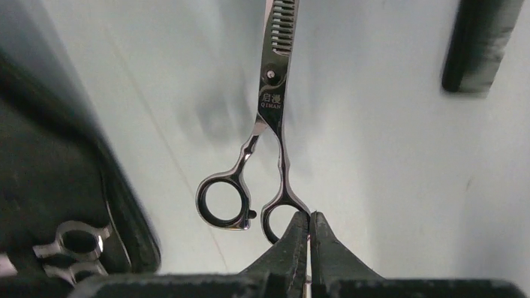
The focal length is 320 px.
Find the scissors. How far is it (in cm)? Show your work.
Pixel: (86, 266)
Opposite edges: (32, 248), (100, 256)
Size in pixels = √((100 - 32)² + (256 - 248)²) = 68 px
Real size ≈ 4.4 cm
Depth = focal length · real size / size in pixels = 320 · 4.4 / 68 = 20.7 cm
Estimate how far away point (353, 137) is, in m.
0.165
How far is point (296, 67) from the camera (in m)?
0.149
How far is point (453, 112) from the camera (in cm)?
15.7
